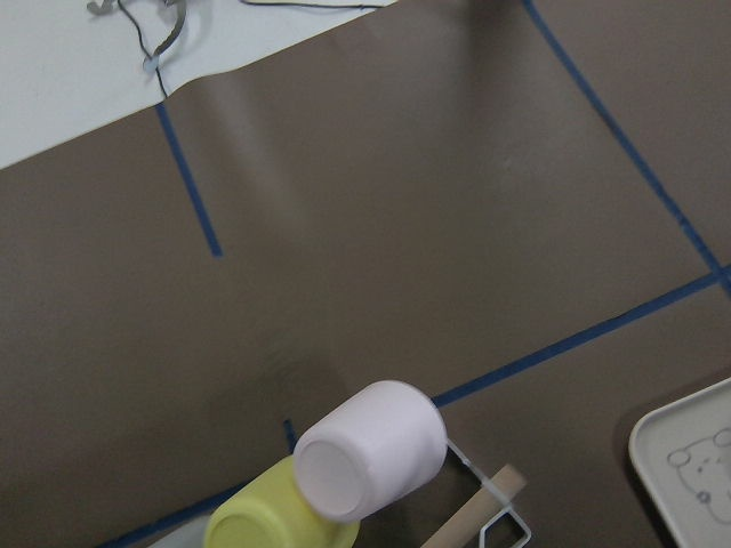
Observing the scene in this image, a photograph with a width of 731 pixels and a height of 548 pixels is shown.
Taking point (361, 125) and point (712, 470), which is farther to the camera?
point (361, 125)

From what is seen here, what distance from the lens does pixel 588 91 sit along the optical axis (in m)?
0.520

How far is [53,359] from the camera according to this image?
49.5cm

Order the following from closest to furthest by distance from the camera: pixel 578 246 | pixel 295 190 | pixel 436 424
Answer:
pixel 436 424 < pixel 578 246 < pixel 295 190

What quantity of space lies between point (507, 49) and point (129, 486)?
54.7 cm

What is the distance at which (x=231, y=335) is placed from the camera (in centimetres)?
48.5

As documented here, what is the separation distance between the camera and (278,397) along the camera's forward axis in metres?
0.466

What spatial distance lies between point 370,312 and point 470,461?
0.151 meters

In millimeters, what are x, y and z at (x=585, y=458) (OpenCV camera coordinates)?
(177, 147, 429)

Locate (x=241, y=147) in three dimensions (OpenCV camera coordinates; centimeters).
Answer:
(-12.6, -13.1, 53.7)

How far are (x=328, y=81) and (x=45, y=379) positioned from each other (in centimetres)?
39.8

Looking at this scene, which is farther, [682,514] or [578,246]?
[578,246]

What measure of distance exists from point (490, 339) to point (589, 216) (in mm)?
148

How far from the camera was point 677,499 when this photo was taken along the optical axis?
412 mm

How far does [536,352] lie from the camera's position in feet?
1.498

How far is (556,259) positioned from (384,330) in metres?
0.167

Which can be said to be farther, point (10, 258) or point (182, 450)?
point (10, 258)

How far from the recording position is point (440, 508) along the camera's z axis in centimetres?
42.9

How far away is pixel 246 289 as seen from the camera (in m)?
0.497

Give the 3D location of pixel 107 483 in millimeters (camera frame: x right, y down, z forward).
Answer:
(-223, 179, 459)

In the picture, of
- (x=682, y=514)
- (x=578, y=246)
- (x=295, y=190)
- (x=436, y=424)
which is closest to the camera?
(x=436, y=424)

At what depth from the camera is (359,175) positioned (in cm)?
51.8

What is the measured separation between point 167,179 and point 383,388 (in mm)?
329
